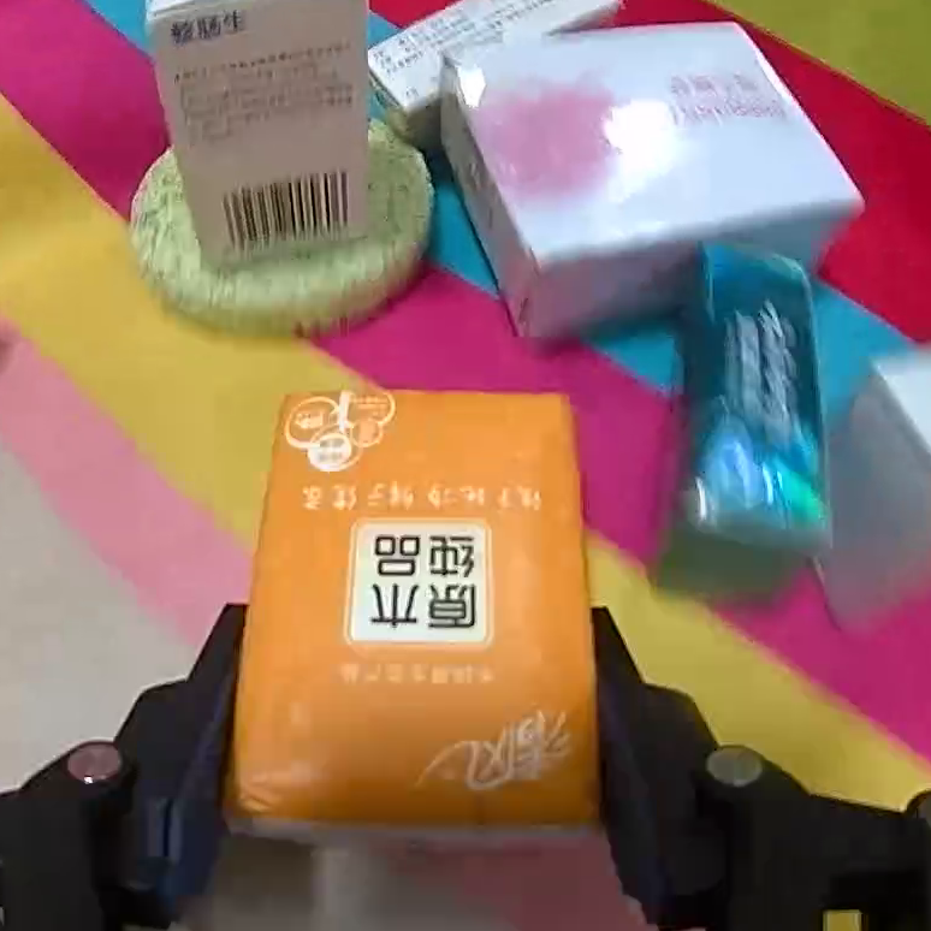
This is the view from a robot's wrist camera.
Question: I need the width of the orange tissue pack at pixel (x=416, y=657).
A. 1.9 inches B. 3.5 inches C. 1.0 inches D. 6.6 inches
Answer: A. 1.9 inches

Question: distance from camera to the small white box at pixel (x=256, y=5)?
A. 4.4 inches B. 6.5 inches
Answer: A. 4.4 inches

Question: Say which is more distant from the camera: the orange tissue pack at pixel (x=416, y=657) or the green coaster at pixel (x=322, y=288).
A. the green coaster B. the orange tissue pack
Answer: A. the green coaster

